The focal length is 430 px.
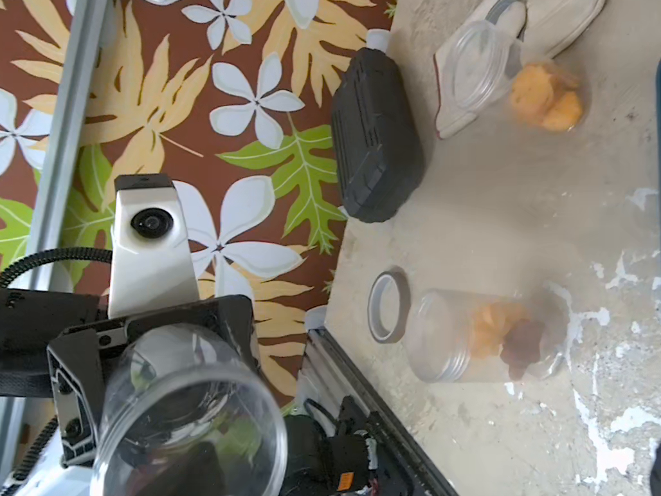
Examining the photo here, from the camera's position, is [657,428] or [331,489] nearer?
[657,428]

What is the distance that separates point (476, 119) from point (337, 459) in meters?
0.422

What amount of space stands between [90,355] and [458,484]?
1.158 ft

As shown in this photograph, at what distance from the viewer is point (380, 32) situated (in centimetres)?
78.1

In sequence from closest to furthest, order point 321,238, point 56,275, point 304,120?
point 56,275
point 304,120
point 321,238

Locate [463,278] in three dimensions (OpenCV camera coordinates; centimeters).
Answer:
(15.0, 3.1, 46.9)

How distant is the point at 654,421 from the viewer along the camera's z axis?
10.30 inches

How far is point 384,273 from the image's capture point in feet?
1.997

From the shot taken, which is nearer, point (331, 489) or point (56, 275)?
point (331, 489)

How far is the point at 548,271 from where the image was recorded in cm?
35.9

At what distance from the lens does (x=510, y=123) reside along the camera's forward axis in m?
0.426

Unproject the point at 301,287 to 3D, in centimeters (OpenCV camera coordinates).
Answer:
(-4.5, 6.5, 84.6)

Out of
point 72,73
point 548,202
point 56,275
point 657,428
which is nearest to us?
point 657,428

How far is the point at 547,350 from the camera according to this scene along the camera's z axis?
35.0cm

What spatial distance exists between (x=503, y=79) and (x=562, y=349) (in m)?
0.215

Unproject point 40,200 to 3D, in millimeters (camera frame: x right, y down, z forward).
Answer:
(-359, -61, 657)

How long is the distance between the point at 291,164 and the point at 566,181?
518 mm

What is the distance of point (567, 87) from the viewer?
32.9 centimetres

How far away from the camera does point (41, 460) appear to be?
429 millimetres

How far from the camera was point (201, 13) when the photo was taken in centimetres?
68.6

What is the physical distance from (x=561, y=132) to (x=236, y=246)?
56.8 centimetres

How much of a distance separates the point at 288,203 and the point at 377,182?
270 millimetres

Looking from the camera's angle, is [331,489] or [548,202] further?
[331,489]
